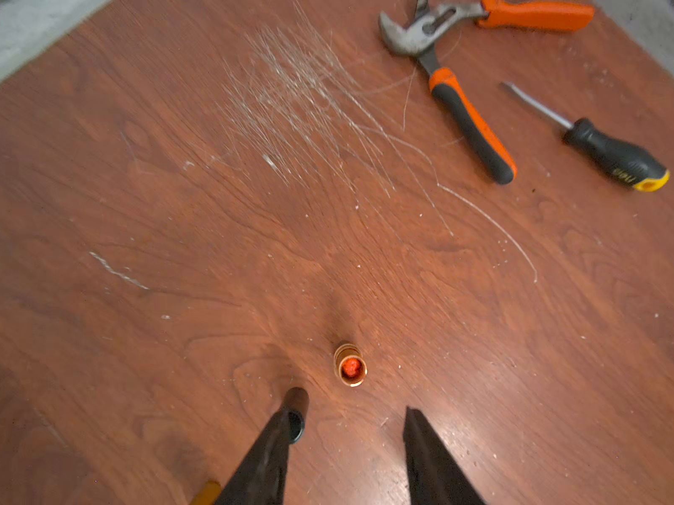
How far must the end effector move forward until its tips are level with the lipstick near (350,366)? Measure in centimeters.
It's 7.6 cm.
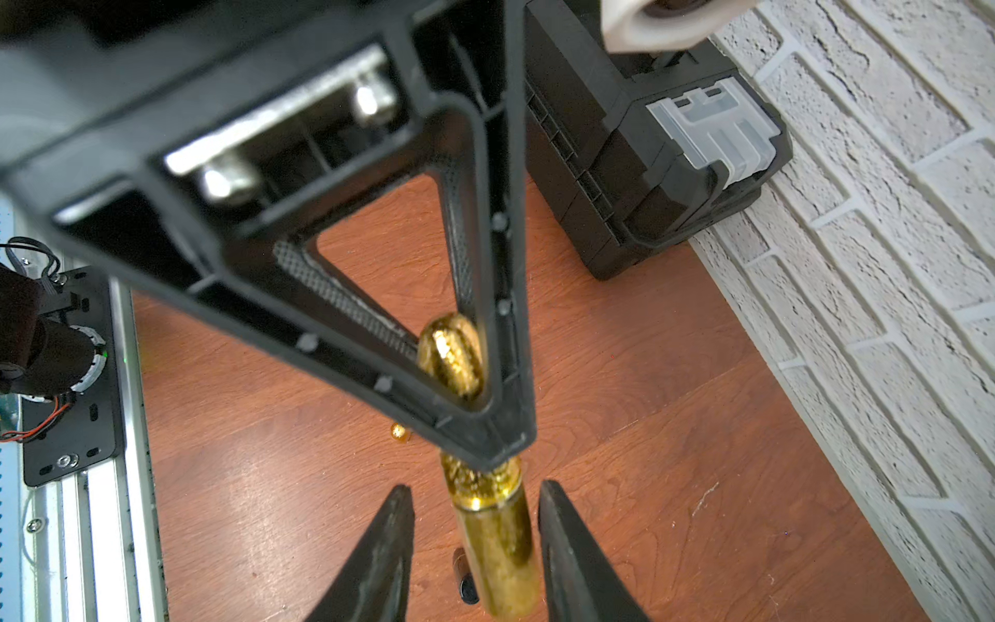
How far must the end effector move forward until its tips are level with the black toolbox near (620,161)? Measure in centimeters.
It's 32.4 cm.
